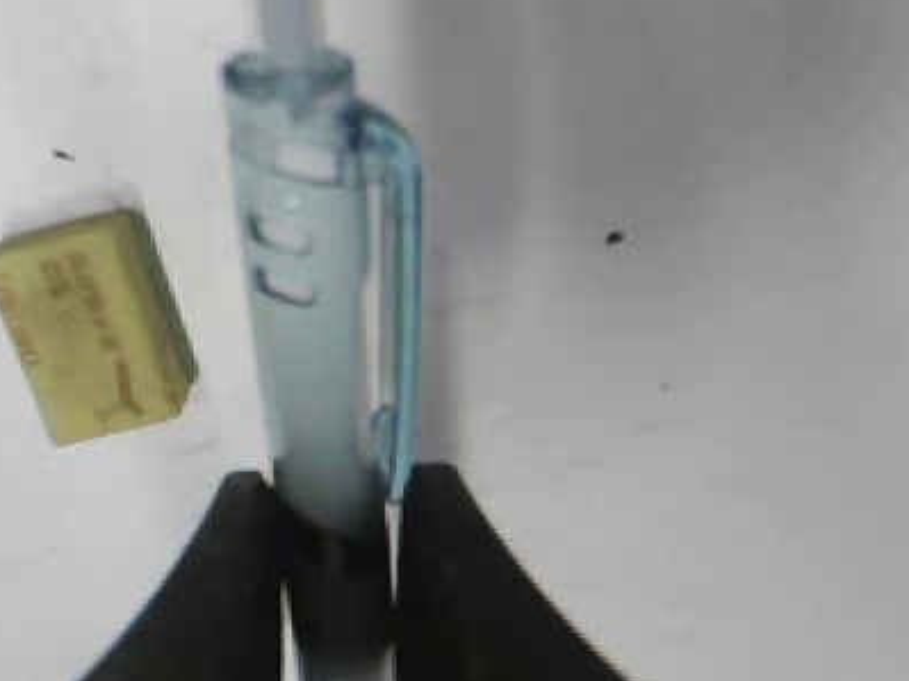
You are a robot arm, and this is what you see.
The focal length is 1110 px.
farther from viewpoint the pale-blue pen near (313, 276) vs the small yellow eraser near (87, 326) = small yellow eraser
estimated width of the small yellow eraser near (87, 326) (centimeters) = 2.6
